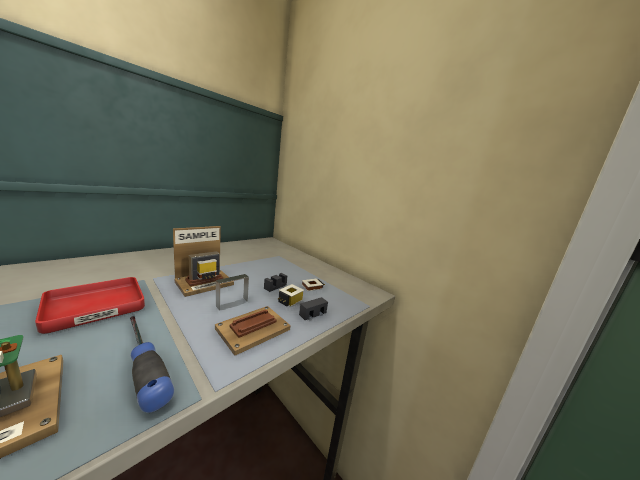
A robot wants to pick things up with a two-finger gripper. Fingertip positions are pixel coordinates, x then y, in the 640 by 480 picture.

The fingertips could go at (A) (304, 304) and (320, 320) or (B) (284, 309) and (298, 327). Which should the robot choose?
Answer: A

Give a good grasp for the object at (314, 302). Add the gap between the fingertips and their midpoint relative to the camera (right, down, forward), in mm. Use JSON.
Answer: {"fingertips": [[294, 316], [331, 308]], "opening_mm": 88, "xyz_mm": [-12, 146, 462]}

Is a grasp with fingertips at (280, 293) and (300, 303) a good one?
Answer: Yes

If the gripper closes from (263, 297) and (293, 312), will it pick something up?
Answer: No

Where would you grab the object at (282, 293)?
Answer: [[277, 291], [304, 305]]

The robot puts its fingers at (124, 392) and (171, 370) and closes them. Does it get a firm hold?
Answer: Yes

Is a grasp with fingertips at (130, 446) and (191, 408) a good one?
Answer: No

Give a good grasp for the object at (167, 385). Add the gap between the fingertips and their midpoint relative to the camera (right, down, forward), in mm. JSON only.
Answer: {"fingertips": [[121, 390], [174, 368]], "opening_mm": 52, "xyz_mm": [-208, 169, 279]}

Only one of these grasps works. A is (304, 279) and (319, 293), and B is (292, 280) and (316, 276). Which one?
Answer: A

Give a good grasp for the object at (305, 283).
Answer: [[300, 289], [327, 285]]

